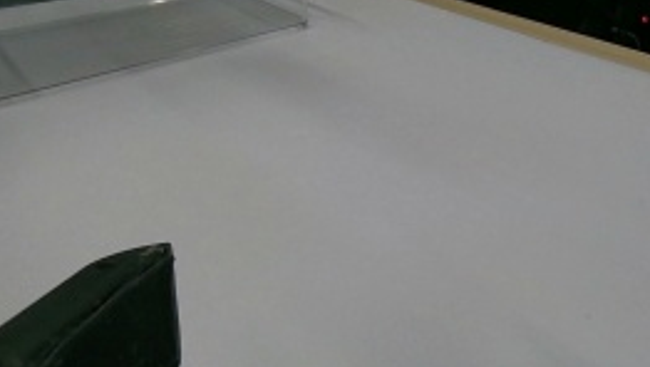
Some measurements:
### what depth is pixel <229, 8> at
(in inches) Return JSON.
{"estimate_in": 17.6}

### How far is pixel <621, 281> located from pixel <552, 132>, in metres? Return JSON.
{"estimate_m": 0.129}

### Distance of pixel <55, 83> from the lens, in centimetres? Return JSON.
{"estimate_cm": 39.9}

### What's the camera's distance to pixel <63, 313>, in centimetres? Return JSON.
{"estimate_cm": 6.9}

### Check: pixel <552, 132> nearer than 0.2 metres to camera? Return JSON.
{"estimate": false}

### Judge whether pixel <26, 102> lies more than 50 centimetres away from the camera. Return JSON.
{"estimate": false}

